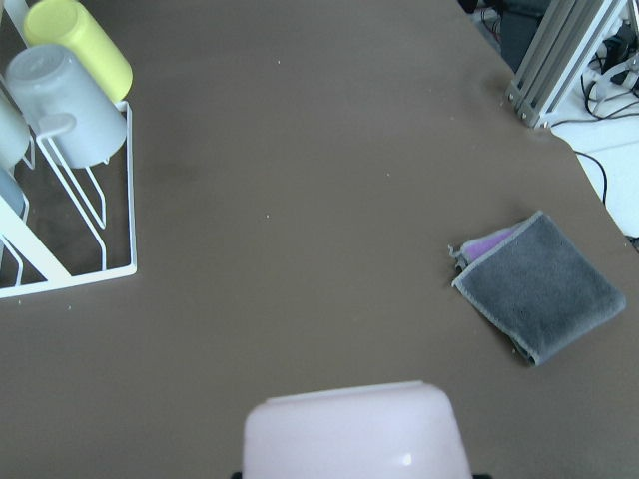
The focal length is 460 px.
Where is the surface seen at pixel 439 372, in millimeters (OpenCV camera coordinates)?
(107, 121, 413)

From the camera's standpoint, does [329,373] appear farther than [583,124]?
No

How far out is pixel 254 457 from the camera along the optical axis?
0.128 metres

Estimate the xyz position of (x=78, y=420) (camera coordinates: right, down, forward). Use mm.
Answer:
(-201, 151, 381)

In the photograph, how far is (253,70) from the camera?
0.613 meters

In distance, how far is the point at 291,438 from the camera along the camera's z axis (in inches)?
4.94

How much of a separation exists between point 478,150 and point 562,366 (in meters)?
0.260

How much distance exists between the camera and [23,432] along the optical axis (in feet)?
1.229

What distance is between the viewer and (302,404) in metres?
0.131

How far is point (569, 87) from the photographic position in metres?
0.521

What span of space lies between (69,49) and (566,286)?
506mm

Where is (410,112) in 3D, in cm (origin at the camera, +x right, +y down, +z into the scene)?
(11.4, -15.9, 58.2)

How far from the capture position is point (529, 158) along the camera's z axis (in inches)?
21.48

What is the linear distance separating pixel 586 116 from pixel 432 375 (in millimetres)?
560

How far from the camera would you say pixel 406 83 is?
2.001 ft

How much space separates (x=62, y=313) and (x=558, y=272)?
0.479 meters

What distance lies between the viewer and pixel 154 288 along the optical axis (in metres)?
0.445

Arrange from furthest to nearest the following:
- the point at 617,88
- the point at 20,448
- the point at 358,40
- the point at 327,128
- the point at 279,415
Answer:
the point at 617,88 → the point at 358,40 → the point at 327,128 → the point at 20,448 → the point at 279,415

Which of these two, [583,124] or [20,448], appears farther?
[583,124]

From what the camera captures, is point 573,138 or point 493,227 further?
point 573,138

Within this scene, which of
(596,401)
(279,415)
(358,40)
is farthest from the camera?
(358,40)

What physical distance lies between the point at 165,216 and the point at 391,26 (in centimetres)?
43.2

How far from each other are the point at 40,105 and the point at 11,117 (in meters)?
0.072
